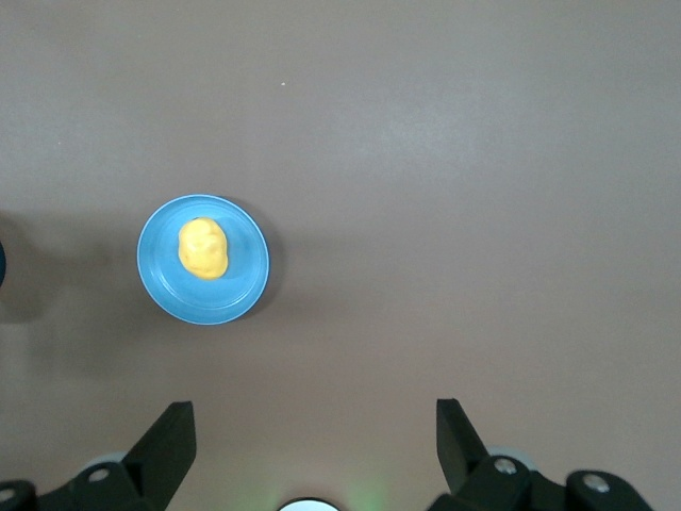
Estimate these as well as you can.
Q: From where the camera sits, does the surface at x=317, y=464 lie nearer than the surface at x=239, y=86? (yes/no)
A: No.
Q: the surface at x=47, y=381 or the surface at x=181, y=21 nearer to camera
A: surface at x=181, y=21
Q: Estimate the camera's range to the surface at x=391, y=47. (Unit: centimeters) Number only.
A: 57.0
Q: Let me know whether the surface at x=190, y=474 is farther from the camera than 100 centimetres. (yes/no)
A: No.
Q: Could you check if the surface at x=648, y=357 is closer to the camera than 49 centimetres? (yes/no)
A: No.
Q: Between the surface at x=47, y=381 and the surface at x=190, y=474, how far is it, in centimeters? Number only.
A: 28.1
Q: Could you work out the distance between the surface at x=181, y=21 and the surface at x=239, y=86, in centimeters? Number only.
A: 11.7
Q: Give me the direct distance from the surface at x=391, y=47 to the surface at x=648, y=357. (Unit: centimeters) Number only.
A: 61.6
